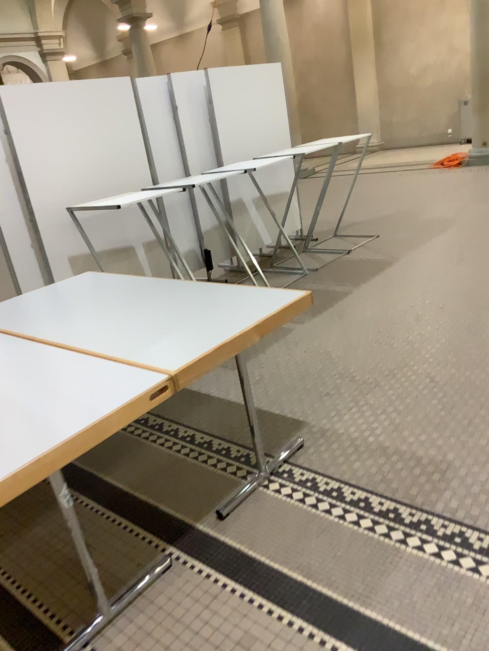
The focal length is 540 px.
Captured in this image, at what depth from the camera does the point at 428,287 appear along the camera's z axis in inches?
166

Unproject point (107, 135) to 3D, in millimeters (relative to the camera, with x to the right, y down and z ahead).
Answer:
(-1084, -1462, 4312)

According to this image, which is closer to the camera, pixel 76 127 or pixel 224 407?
pixel 224 407

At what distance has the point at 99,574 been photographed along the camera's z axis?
199cm

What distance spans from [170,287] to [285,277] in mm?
2368

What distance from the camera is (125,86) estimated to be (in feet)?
14.4

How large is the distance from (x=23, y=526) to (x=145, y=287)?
1.23 meters

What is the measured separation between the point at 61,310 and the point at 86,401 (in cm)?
108

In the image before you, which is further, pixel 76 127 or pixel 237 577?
pixel 76 127

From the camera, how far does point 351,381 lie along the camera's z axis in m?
3.06

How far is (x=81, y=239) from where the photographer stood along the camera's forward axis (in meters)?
4.11

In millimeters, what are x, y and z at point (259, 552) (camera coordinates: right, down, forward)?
(60, 857, 1987)

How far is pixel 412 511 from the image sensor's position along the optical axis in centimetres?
204

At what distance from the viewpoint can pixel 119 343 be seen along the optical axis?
2125 millimetres

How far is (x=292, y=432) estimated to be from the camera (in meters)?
2.68

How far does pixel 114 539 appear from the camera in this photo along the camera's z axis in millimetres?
2162

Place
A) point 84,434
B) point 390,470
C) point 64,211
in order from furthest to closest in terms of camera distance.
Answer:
point 64,211, point 390,470, point 84,434

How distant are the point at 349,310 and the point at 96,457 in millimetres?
2148

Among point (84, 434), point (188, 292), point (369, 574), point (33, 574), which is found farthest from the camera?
point (188, 292)

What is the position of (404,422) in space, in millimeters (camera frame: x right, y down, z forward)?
(776, 499, 2604)

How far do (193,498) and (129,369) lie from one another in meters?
0.76

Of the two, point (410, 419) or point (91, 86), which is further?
point (91, 86)

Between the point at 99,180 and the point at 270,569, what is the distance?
132 inches
